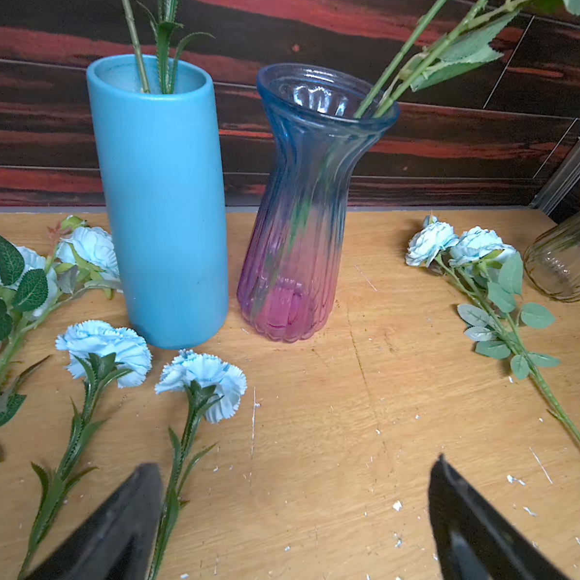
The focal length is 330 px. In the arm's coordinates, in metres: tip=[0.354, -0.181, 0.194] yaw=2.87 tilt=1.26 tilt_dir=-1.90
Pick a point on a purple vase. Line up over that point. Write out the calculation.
Purple vase: at (312, 97)
Spot straight below the gripper: (237, 571)
Offset right in the picture ≈ 0.014 m
Offset up in the picture ≈ 0.244 m
Picture right, in the arm's axes = (cos(yaw), sin(yaw)) = (cos(2.87), sin(2.87)) = (-0.963, 0.268)
Picture up, in the arm's axes = (-sin(yaw), cos(yaw)) = (-0.268, -0.963)
Move = offset right × picture right + offset up × picture up = 0.014 × (-0.963, 0.268) + 0.244 × (-0.268, -0.963) = (-0.079, -0.231) m
New position = tip + move = (0.354, -0.181) + (-0.079, -0.231) = (0.275, -0.412) m
Length of the move = √((-0.079)² + (-0.231)²) = 0.244 m
Lined up already (within 0.02 m)? 0.244 ≥ 0.02, so no
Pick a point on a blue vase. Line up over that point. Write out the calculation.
Blue vase: at (157, 137)
Spot straight below the gripper: (237, 571)
Offset right in the picture ≈ -0.079 m
Offset up in the picture ≈ 0.161 m
Picture right, in the arm's axes = (cos(yaw), sin(yaw)) = (cos(2.87), sin(2.87)) = (-0.963, 0.268)
Picture up, in the arm's axes = (-sin(yaw), cos(yaw)) = (-0.268, -0.963)
Move = offset right × picture right + offset up × picture up = -0.079 × (-0.963, 0.268) + 0.161 × (-0.268, -0.963) = (0.033, -0.176) m
New position = tip + move = (0.354, -0.181) + (0.033, -0.176) = (0.387, -0.357) m
Length of the move = √(0.033² + (-0.176)²) = 0.179 m
Lined up already (within 0.02 m)? 0.179 ≥ 0.02, so no
